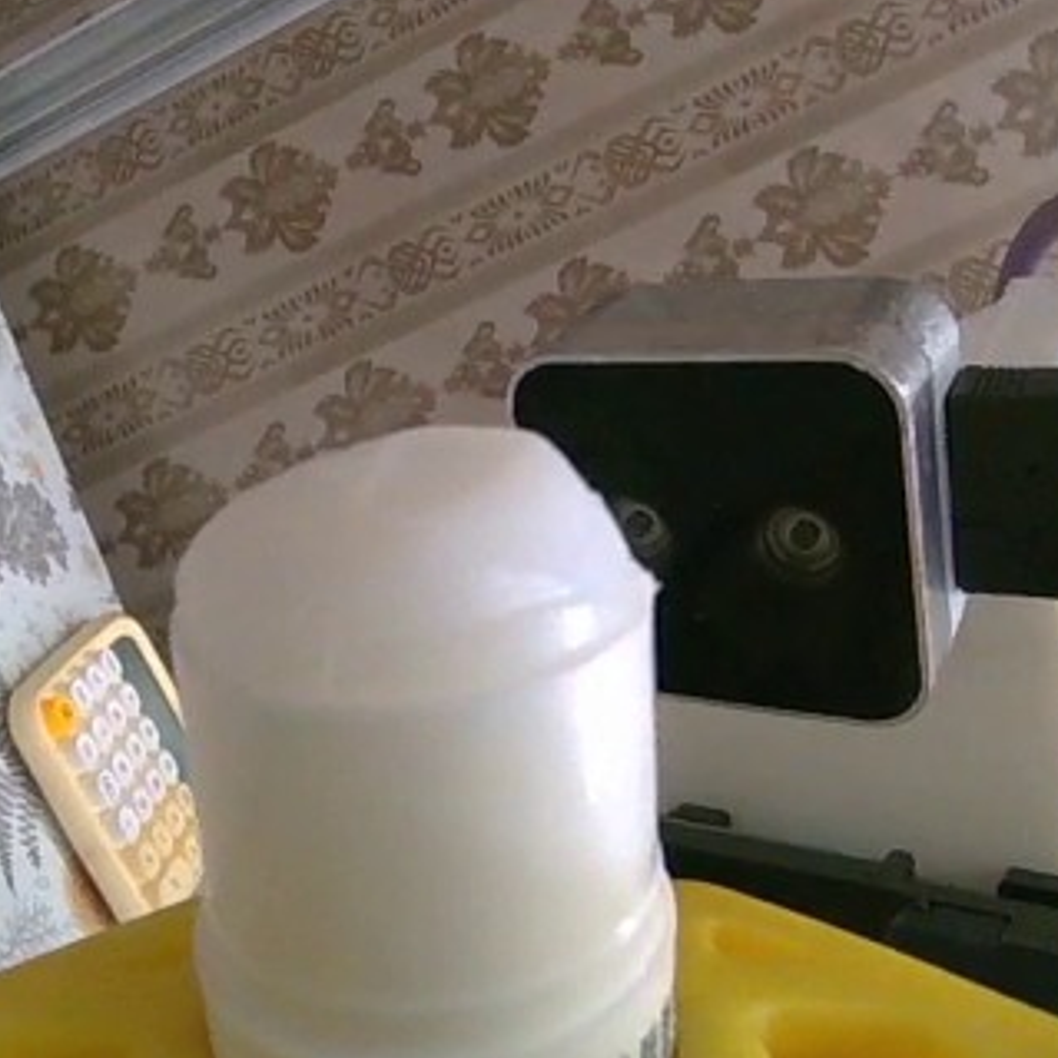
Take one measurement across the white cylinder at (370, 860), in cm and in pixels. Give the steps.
Actual size ≈ 2.1 cm
Endpoints: (208, 871), (655, 842)
Size in pixels = √((655 − 208)² + (871 − 842)²) = 448 px
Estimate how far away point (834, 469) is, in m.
0.122
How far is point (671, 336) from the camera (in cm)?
12.8
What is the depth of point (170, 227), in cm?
76.9
